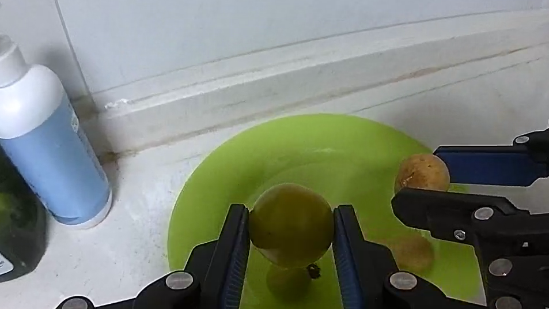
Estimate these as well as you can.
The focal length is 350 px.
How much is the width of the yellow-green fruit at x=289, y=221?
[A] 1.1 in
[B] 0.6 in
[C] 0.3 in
A
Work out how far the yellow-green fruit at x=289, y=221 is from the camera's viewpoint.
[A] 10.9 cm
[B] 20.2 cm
A
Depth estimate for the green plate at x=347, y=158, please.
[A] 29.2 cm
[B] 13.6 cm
A
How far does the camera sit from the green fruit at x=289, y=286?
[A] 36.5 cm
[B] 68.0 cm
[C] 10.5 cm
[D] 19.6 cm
D
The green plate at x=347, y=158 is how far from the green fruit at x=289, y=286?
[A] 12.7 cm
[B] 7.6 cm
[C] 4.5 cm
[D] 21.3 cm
A
